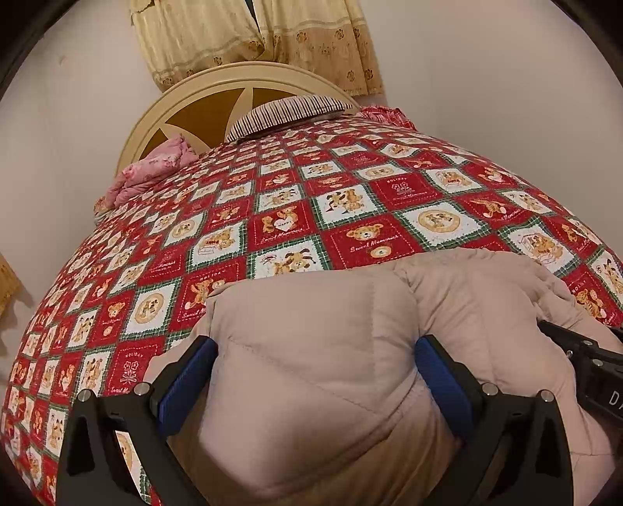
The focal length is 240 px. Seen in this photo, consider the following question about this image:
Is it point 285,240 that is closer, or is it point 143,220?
point 285,240

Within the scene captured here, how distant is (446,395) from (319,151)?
60.1cm

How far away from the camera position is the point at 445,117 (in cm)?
126.5

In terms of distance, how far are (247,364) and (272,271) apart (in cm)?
16.5

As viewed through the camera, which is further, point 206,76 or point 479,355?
point 206,76

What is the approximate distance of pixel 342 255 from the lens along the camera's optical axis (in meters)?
0.240

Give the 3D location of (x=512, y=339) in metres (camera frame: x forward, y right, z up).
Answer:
(0.074, 0.086, -0.031)

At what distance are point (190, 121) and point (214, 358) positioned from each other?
1593 millimetres

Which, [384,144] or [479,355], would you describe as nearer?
[479,355]

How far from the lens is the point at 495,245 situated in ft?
0.637

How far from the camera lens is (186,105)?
107.5 centimetres

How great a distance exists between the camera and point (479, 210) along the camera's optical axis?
0.239 m

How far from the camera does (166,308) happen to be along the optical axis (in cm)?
23.6

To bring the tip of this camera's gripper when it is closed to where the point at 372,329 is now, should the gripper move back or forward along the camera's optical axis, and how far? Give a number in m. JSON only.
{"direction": "back", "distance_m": 0.040}

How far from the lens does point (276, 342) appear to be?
0.283ft

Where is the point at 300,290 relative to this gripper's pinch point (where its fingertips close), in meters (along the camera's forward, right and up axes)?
(-0.030, -0.005, 0.025)

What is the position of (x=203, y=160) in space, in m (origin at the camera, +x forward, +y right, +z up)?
(0.992, -0.531, 0.514)

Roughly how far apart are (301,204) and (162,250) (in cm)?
25.0

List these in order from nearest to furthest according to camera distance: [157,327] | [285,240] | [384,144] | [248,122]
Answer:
[157,327], [285,240], [384,144], [248,122]

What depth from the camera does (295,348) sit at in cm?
8.4

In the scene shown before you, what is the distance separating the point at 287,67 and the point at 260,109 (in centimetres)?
42.7

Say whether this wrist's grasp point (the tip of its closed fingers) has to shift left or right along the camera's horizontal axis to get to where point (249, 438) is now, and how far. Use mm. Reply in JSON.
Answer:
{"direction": "left", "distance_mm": 21}

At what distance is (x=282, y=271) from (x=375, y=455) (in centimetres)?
19.6

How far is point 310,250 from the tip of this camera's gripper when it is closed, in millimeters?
138

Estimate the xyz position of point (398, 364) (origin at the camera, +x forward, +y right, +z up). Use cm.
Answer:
(8.4, 3.3, -3.8)

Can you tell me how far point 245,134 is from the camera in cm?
99.5

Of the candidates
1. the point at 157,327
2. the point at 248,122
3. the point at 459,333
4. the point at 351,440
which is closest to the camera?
the point at 351,440
